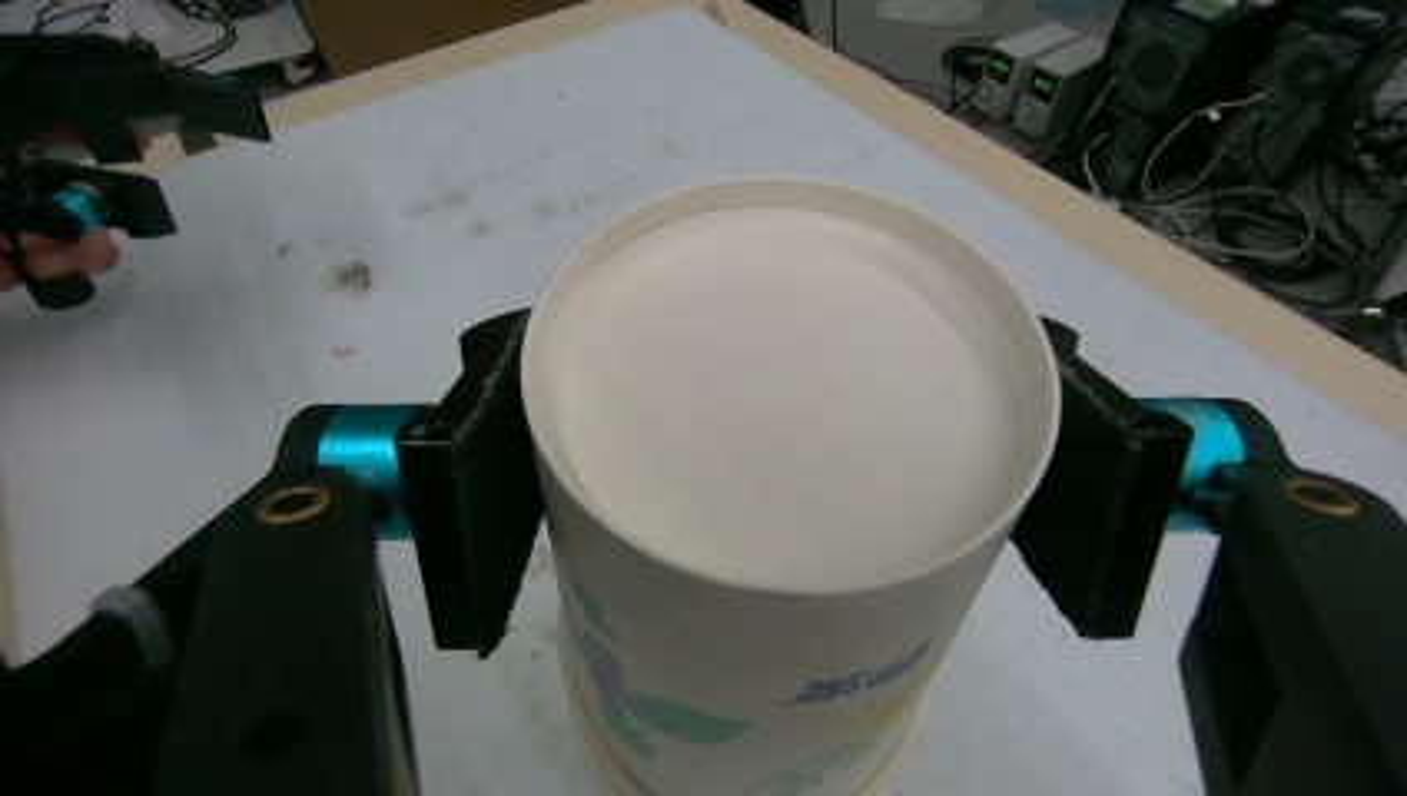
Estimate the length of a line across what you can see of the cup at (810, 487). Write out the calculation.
Physical size ≈ 5.3 cm
Endpoints: (542, 487), (1033, 487)
Size in pixels = 1033 - 542 = 491 px
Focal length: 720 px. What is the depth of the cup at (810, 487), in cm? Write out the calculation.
Distance from the camera = focal length × physical size / size in pixels = 720 × 5.3 / 491 = 7.8 cm
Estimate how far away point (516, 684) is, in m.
0.254
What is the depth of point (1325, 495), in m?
0.069
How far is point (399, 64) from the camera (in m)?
0.555
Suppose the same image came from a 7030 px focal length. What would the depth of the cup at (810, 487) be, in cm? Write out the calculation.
Distance from the camera = focal length × physical size / size in pixels = 7030 × 5.3 / 491 = 75.9 cm
